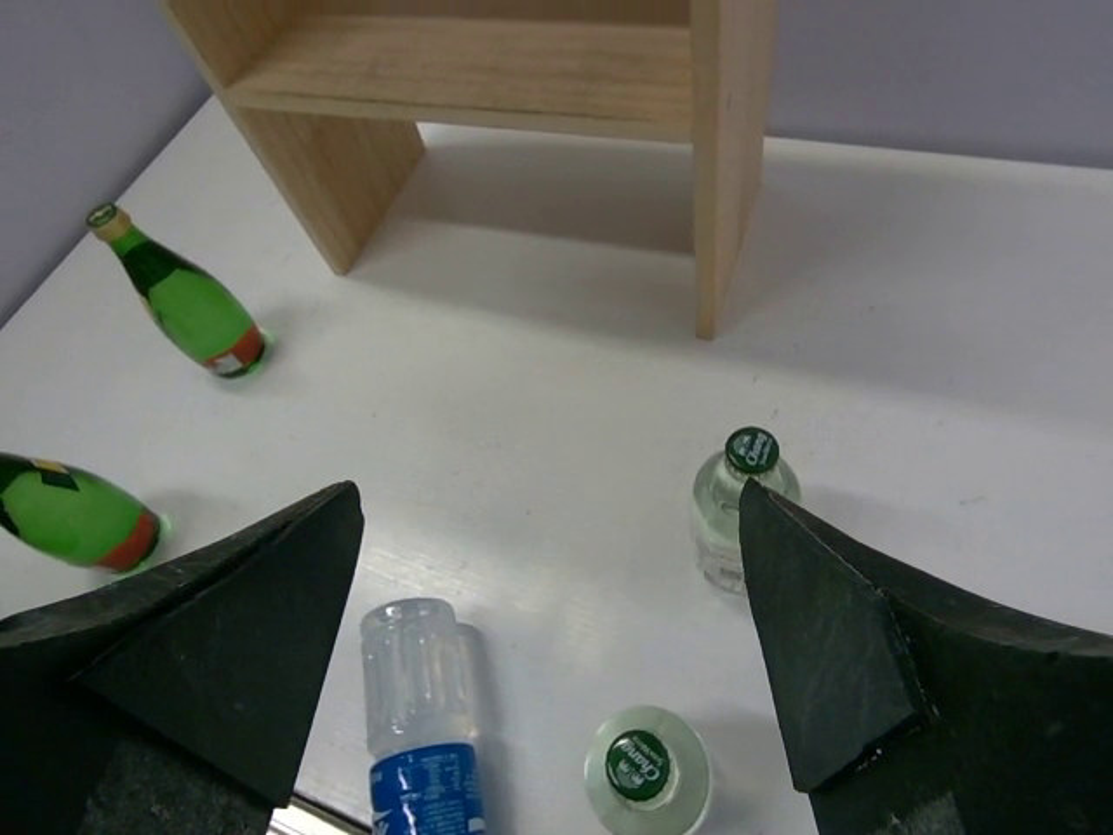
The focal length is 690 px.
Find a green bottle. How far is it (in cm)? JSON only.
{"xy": [192, 305], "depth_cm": 58.8}
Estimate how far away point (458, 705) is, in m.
0.43
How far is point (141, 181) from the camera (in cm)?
86.0
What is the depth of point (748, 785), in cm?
41.8
